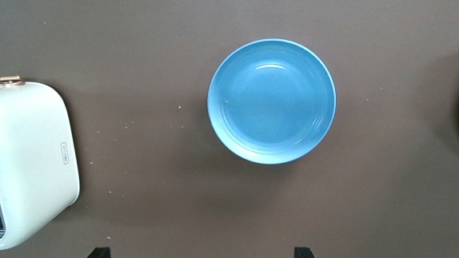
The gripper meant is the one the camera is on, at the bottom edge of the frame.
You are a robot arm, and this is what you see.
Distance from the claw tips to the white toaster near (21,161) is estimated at thirty-seven centimetres.
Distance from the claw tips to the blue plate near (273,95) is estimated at thirty-seven centimetres.
